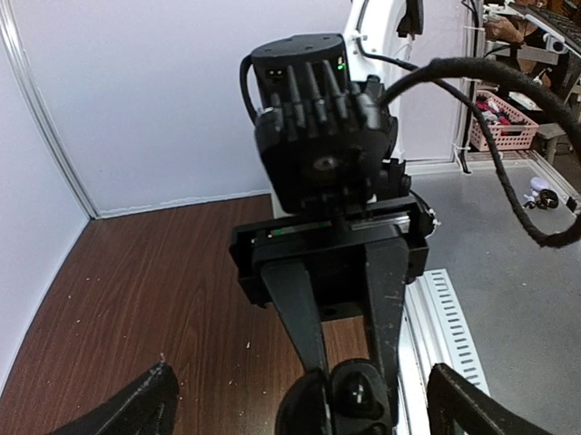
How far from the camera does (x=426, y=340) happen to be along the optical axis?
1.214 feet

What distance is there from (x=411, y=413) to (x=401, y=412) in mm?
12

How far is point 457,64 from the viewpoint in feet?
0.233

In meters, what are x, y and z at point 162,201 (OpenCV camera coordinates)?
(-0.365, -0.068, 0.767)

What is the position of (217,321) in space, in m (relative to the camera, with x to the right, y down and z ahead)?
(-0.125, 0.146, 0.446)

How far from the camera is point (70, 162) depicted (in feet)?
2.178

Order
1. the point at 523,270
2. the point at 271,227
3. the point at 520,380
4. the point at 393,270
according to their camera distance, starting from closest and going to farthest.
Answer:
1. the point at 393,270
2. the point at 271,227
3. the point at 520,380
4. the point at 523,270

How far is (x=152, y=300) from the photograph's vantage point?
49.1cm

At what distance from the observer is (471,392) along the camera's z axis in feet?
0.224

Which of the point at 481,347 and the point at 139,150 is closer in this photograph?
the point at 481,347

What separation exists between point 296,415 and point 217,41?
62.8cm

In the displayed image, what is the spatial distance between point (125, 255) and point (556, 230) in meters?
0.903

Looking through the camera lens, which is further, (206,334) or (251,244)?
(206,334)

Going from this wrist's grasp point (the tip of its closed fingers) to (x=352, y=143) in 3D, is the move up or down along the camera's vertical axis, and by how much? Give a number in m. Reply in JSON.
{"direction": "up", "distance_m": 0.074}

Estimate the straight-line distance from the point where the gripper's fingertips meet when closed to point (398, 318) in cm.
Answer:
4.7

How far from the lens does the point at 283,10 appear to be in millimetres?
480

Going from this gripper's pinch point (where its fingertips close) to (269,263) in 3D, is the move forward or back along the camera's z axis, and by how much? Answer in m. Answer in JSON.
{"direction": "forward", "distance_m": 0.044}

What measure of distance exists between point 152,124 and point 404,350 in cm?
67.4

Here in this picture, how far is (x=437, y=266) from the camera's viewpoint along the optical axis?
1.503 ft

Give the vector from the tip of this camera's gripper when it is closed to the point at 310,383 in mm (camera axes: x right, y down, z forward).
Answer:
(3, -2, -3)

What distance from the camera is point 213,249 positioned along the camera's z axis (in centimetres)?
56.7

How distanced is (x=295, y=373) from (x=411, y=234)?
294 mm

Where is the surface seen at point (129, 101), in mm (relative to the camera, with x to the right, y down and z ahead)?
(-383, -285, 580)

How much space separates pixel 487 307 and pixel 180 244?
0.570m

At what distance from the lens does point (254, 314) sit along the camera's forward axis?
448 millimetres

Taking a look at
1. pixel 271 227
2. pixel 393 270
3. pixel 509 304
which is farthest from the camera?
pixel 509 304

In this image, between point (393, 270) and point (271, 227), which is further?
point (271, 227)
